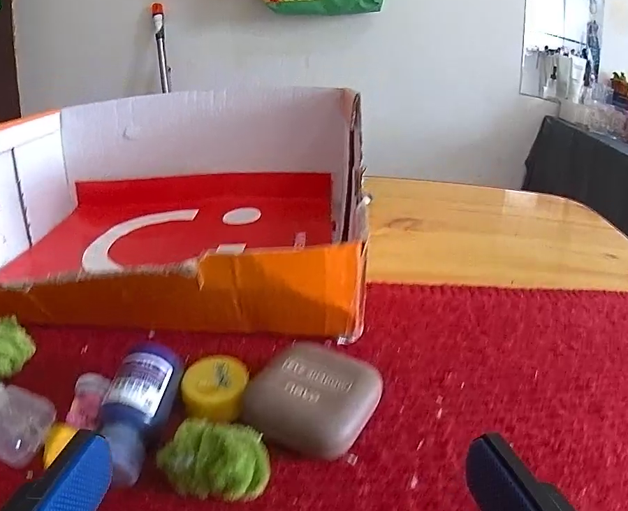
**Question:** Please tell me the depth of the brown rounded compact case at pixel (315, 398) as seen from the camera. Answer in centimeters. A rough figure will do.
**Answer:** 16cm

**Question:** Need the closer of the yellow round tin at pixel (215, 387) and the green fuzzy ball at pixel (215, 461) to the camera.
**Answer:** the green fuzzy ball

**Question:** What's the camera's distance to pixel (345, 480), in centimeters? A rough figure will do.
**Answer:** 14cm

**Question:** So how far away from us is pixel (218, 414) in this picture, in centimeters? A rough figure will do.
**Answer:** 16cm

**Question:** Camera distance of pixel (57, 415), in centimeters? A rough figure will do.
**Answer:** 16cm

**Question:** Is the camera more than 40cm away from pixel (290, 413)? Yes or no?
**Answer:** no

